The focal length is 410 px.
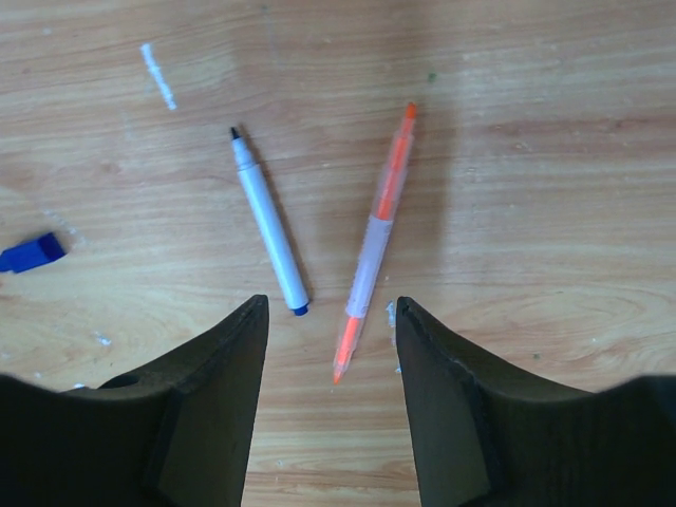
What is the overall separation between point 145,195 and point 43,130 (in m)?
0.051

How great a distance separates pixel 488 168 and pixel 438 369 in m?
0.101

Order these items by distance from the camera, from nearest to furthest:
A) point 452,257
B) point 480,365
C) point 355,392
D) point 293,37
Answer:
point 480,365 → point 293,37 → point 452,257 → point 355,392

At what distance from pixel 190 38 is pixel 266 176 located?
0.196 ft

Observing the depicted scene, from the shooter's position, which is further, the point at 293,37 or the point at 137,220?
the point at 137,220

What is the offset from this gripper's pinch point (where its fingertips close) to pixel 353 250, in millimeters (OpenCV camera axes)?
(15, -20, 35)

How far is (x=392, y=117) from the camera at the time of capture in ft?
0.523

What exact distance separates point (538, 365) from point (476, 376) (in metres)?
0.140

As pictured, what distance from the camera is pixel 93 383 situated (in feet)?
0.784

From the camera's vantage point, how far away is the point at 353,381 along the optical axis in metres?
0.213

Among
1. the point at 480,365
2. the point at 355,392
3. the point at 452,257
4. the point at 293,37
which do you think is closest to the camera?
the point at 480,365

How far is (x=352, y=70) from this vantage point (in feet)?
0.507

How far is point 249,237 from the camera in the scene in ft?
0.616

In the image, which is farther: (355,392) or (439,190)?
(355,392)

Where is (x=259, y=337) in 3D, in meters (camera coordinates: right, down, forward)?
(-0.024, 0.028, 0.131)

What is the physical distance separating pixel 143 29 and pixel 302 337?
0.493 ft

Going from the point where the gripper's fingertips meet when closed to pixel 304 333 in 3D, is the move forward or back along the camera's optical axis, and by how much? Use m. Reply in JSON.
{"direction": "forward", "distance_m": 0.056}

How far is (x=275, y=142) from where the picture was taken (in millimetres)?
169

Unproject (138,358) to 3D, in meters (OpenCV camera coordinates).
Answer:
(-0.109, 0.060, 0.226)

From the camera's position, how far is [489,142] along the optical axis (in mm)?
158

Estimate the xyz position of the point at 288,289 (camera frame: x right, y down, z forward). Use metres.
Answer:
(-0.021, 0.018, 0.186)

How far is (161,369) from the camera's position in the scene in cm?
8.2

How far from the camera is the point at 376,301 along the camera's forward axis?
19.3cm

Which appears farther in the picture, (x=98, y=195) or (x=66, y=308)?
(x=66, y=308)

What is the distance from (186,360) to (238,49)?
0.402 feet

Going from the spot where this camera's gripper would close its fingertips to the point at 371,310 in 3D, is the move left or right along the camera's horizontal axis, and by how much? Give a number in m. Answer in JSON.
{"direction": "right", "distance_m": 0.024}

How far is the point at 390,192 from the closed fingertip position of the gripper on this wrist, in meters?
0.055
